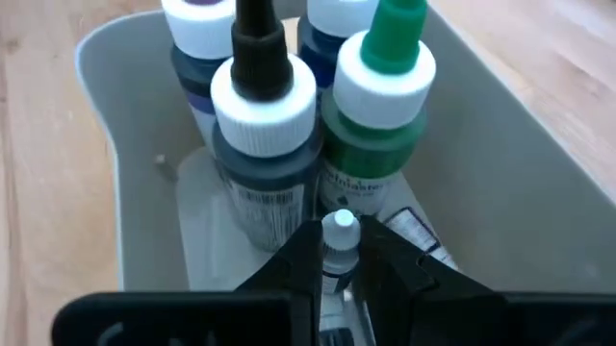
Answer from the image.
How far is the surface at (224, 287) from where the picture was taken?
About 14.3 cm.
how far the surface at (543, 102) from the surface at (477, 67)
About 13.8 cm.
If I'm looking through this camera, how far away is the surface at (168, 115)?
About 14.2 cm.
